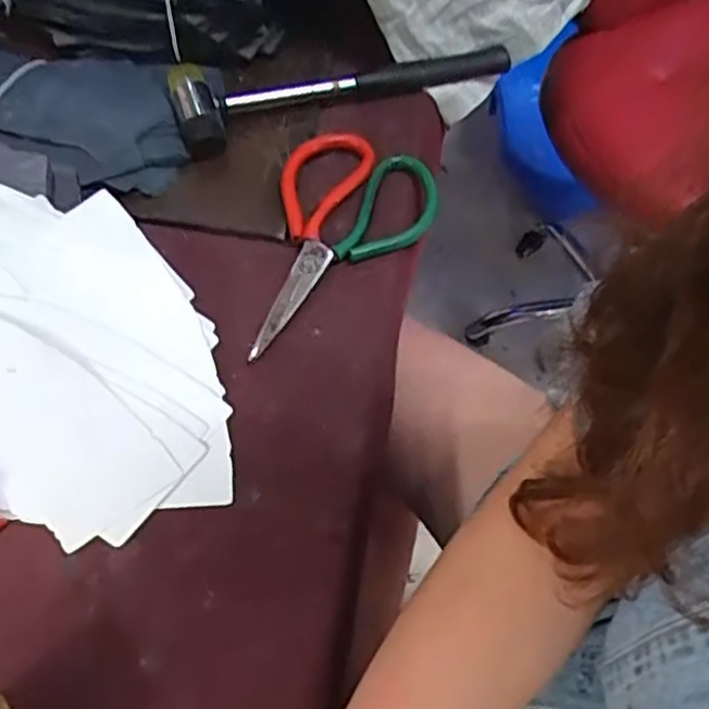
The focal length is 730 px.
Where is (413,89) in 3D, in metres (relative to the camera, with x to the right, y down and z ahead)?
(0.048, -0.214, 0.591)

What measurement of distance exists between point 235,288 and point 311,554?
185 mm

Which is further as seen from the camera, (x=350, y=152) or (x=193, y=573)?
(x=350, y=152)

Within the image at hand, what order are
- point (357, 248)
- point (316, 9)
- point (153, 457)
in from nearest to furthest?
point (153, 457), point (357, 248), point (316, 9)

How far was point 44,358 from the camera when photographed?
1.326 ft

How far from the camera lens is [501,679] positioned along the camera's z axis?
317 millimetres

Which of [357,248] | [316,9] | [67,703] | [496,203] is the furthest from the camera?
[496,203]

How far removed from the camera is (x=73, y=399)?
16.14 inches

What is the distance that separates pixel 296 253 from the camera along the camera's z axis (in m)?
0.487

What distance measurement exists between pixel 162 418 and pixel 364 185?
0.740ft

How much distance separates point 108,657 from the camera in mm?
368

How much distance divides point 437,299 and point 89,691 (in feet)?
3.225

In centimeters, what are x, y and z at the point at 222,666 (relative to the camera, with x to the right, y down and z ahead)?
(-6.7, 15.8, 37.1)

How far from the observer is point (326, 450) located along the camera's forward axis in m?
0.428

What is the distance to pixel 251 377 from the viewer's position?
0.445 meters

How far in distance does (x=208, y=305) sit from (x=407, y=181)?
171 mm

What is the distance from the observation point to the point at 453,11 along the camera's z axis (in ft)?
1.874

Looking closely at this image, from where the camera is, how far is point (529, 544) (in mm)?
327

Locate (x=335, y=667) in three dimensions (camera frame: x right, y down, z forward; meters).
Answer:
(-0.010, 0.162, 0.379)

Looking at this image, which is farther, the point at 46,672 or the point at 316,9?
the point at 316,9

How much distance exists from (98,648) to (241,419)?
142mm

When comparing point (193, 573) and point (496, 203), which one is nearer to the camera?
point (193, 573)

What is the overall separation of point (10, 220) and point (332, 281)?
19.5 cm
